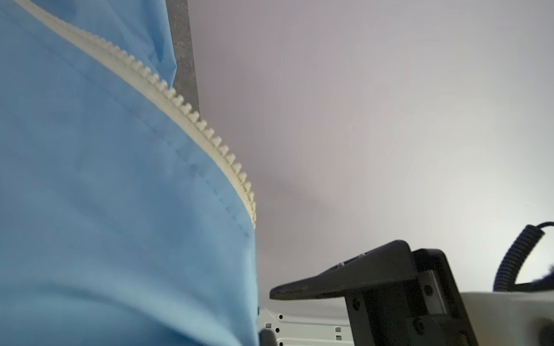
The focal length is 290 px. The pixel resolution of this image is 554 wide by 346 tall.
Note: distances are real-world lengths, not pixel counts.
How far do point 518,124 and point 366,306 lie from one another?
68.6 cm

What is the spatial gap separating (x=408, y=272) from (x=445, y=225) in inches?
25.41

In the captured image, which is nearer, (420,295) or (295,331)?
(420,295)

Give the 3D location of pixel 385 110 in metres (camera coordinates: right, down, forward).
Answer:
(0.237, -0.129, 0.684)

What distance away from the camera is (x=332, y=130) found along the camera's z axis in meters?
0.702

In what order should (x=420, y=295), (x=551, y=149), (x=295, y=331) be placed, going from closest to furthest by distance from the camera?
(x=420, y=295)
(x=295, y=331)
(x=551, y=149)

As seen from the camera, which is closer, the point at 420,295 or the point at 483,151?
the point at 420,295

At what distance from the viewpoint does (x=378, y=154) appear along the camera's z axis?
69.9 centimetres

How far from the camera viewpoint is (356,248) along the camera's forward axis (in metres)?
0.737

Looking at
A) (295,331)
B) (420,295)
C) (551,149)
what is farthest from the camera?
(551,149)

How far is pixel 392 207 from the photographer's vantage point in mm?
713

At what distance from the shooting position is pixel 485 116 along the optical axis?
66.5cm

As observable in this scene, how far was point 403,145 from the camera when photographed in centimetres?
69.1

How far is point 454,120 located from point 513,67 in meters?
0.133

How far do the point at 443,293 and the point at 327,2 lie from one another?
658 mm

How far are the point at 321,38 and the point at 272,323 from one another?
1.848 ft

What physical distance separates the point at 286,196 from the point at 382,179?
0.747 ft

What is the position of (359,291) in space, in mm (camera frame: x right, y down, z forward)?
(43, 59, 157)

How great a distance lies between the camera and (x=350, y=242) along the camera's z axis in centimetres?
73.7

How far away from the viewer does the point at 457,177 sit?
688 millimetres

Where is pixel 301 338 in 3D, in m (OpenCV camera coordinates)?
(0.034, 0.226, 0.418)

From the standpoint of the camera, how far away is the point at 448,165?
2.253 feet

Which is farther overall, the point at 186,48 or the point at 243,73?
the point at 243,73
